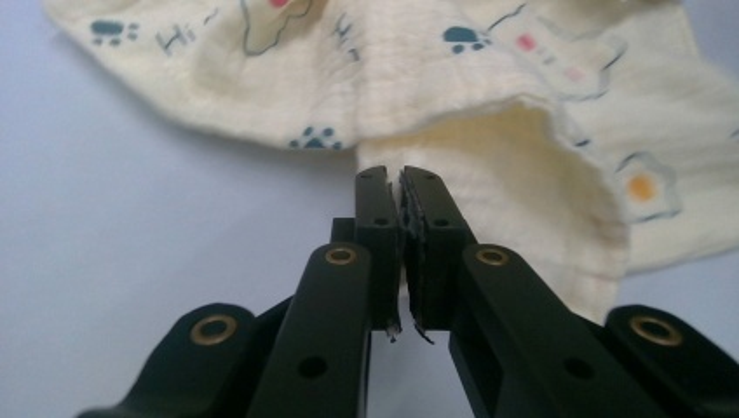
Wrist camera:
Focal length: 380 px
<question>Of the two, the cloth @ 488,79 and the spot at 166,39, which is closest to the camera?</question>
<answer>the cloth @ 488,79</answer>
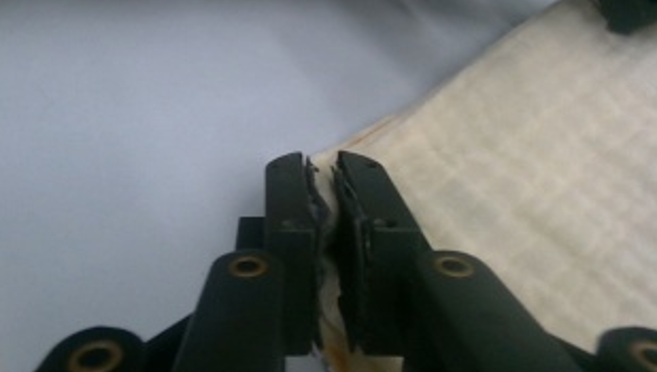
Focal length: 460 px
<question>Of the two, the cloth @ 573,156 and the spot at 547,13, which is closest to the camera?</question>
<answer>the cloth @ 573,156</answer>
